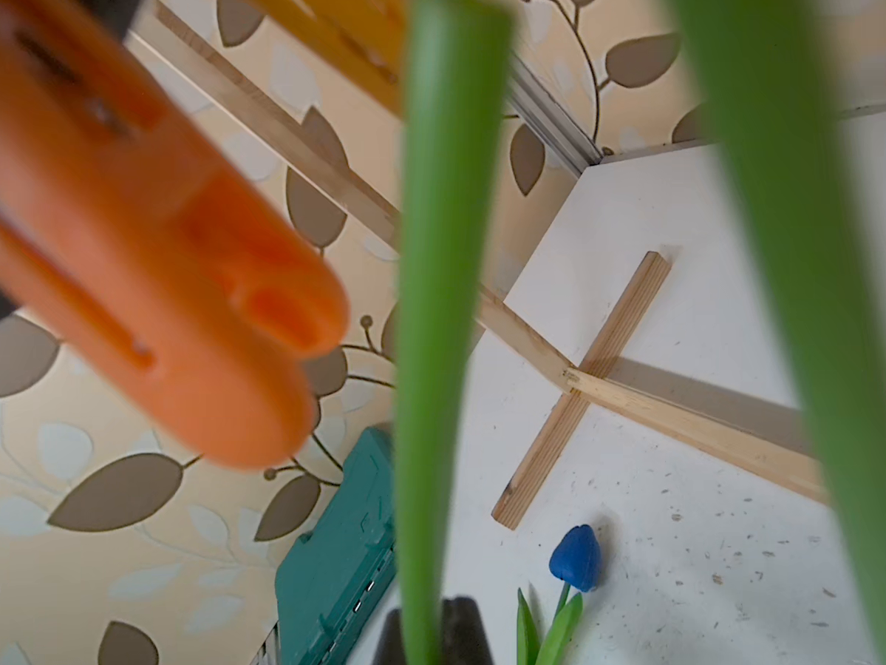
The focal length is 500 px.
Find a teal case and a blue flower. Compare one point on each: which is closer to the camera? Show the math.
Teal case: at (335, 575), depth ~ 56.4 cm
Blue flower: at (576, 556), depth ~ 35.0 cm
Compare the depths: 35.0 < 56.4
Answer: blue flower
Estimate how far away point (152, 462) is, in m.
0.622
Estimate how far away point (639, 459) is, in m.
0.382
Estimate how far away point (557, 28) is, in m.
0.536
